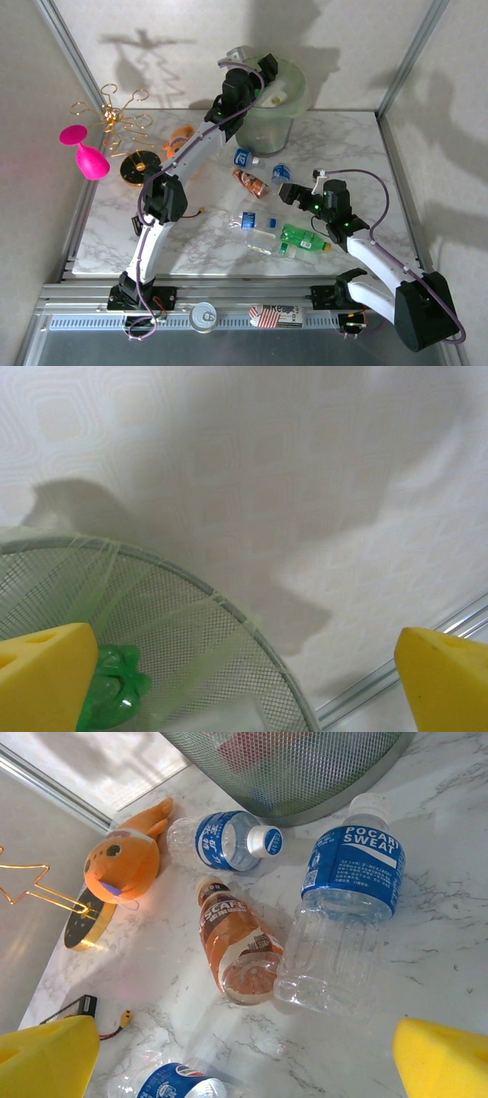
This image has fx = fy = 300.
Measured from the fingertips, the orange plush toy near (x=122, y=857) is 15.0 inches away.
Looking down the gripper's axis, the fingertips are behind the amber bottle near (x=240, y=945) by 4.6 inches.
